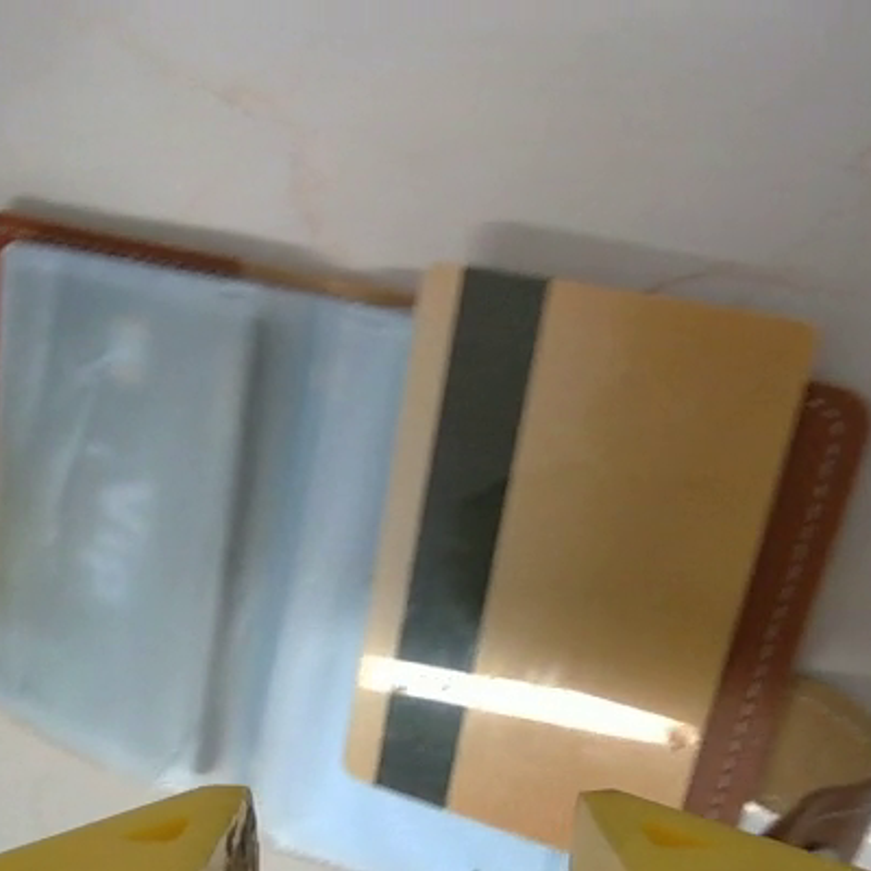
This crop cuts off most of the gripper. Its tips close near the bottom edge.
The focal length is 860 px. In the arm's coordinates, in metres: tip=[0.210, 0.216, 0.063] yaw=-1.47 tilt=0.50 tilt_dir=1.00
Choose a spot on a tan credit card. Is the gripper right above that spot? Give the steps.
Tan credit card: pixel (593, 434)
Spot straight below the gripper: (520, 699)
Offset right in the picture ≈ 0.009 m
Offset up in the picture ≈ 0.041 m
Picture right, in the arm's axes = (cos(yaw), sin(yaw)) = (cos(-1.47), sin(-1.47)) = (0.101, -0.995)
Picture up, in the arm's axes = (-sin(yaw), cos(yaw)) = (0.995, 0.101)
Move = offset right × picture right + offset up × picture up = 0.009 × (0.101, -0.995) + 0.041 × (0.995, 0.101) = (0.042, -0.005) m
New position = tip + move = (0.210, 0.216) + (0.042, -0.005) = (0.252, 0.211) m
Distance to move = √(0.042² + (-0.005)²) = 0.042 m
Lined up (within 0.02 m)? 0.042 ≥ 0.02, so no
